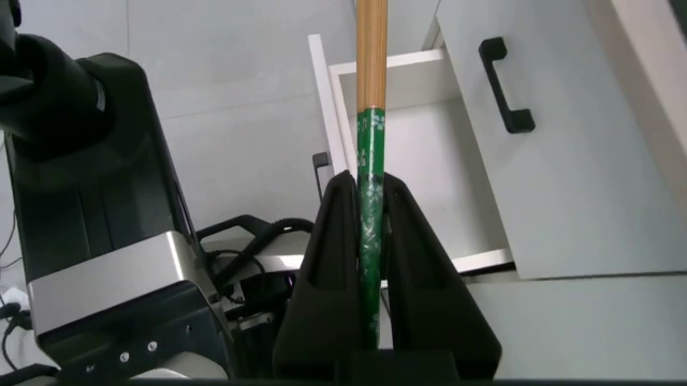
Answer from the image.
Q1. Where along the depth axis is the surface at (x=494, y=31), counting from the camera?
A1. Approximately 35.9 cm.

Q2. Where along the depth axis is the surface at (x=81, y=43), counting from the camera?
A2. Approximately 113.6 cm.

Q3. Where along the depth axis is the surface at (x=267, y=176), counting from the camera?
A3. Approximately 97.6 cm.

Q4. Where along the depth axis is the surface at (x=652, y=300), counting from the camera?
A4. Approximately 23.1 cm.

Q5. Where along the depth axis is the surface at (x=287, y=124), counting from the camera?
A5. Approximately 101.3 cm.

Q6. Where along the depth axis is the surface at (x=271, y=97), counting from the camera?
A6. Approximately 104.0 cm.

